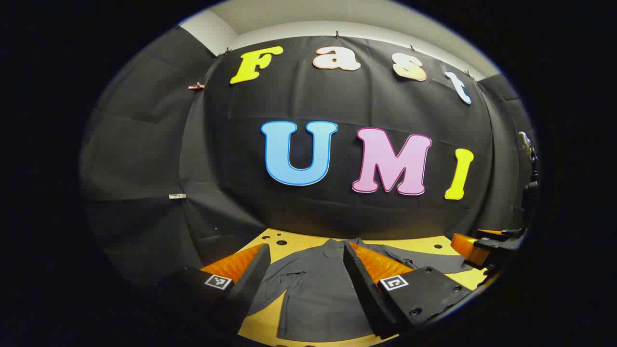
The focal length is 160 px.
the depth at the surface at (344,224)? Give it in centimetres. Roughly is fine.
70
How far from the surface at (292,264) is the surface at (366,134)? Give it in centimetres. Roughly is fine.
65
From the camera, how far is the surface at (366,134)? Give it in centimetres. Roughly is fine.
56
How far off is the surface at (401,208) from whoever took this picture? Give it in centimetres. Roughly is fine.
61
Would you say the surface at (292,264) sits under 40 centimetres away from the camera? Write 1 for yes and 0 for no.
0
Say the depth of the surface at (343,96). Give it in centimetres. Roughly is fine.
56
